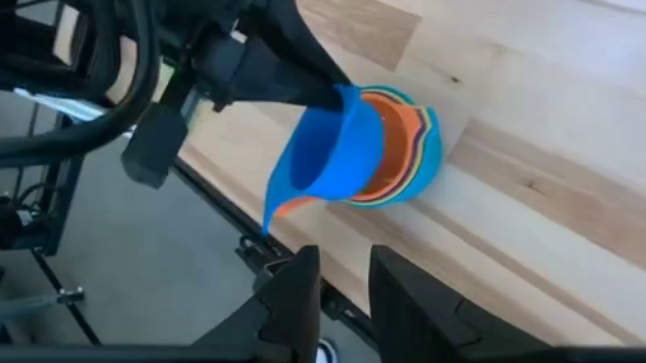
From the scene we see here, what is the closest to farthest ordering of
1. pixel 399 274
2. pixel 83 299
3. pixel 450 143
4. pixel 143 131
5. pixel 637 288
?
1. pixel 399 274
2. pixel 143 131
3. pixel 637 288
4. pixel 450 143
5. pixel 83 299

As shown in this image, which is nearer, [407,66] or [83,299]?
[407,66]

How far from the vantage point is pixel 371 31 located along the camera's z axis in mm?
352

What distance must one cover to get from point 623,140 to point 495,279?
12.0 cm

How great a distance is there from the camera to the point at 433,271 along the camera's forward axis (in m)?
0.320

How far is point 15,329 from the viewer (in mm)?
2670

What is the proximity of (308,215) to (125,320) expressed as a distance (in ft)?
6.324

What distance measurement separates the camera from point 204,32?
0.644 feet

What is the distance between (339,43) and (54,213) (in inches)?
20.93

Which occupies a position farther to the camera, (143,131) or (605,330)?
(605,330)

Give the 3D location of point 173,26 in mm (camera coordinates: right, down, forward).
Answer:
(-72, -74, 195)

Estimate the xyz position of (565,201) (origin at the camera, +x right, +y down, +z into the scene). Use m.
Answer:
(0.159, 0.014, 0.274)

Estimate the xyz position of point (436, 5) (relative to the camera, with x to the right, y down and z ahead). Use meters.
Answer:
(0.087, -0.135, 0.323)

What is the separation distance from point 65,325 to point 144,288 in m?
0.913

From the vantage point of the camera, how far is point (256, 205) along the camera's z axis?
1.371ft

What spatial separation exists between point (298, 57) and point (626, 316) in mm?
253

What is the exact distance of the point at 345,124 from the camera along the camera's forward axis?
22.6cm

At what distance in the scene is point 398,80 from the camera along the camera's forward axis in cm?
33.8

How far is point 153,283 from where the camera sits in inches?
70.89

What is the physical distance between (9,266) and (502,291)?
3.446m

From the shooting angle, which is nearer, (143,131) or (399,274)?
(399,274)

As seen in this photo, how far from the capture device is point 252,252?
0.384 m

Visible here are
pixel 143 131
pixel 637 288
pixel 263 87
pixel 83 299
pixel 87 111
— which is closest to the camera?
pixel 143 131
